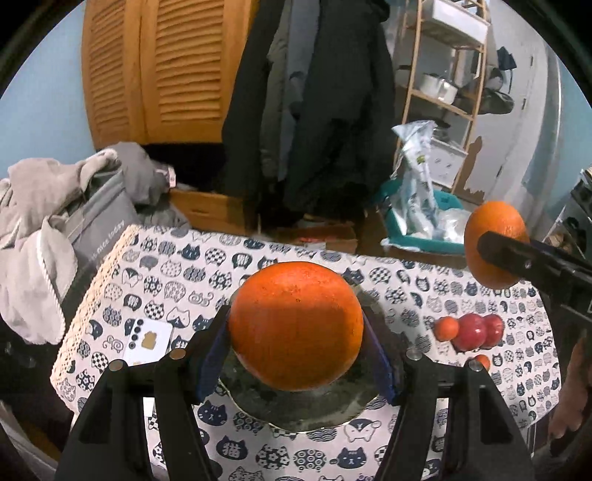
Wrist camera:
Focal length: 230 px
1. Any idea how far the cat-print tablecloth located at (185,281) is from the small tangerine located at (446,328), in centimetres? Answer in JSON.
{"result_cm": 46.5}
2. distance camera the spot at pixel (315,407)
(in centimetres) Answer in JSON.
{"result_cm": 25.9}
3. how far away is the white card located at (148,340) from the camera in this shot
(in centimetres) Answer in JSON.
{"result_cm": 28.3}
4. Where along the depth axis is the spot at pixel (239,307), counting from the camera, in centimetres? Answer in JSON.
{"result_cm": 9.3}
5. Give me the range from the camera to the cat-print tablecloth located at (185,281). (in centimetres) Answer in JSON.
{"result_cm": 37.3}
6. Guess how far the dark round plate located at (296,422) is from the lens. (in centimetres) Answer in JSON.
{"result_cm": 24.0}
